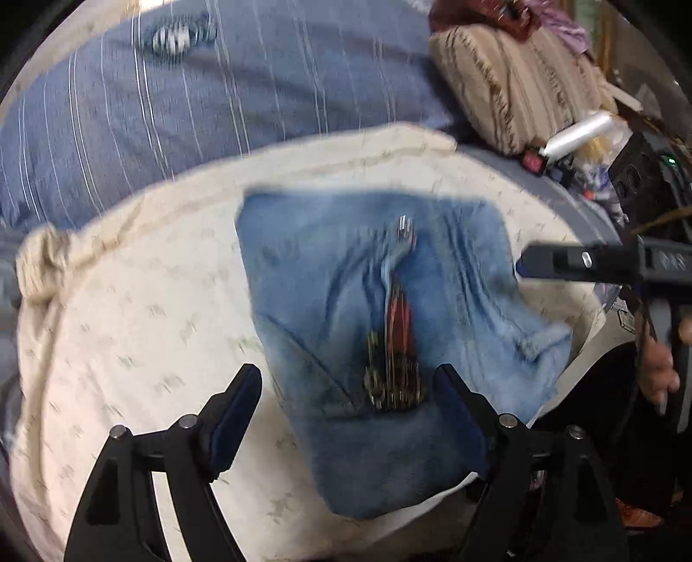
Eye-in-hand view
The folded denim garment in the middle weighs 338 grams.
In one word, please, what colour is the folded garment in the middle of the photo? Blue
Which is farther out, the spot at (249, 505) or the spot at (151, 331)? spot at (151, 331)
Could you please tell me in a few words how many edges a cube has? Twelve edges
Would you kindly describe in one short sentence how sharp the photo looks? The photo looks rather soft and blurry.
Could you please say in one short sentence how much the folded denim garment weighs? The folded denim garment weighs 338 grams.
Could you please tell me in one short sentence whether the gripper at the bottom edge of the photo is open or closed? The gripper is open, with its two fingers apart.
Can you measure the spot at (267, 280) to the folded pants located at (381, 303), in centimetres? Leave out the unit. 7.0
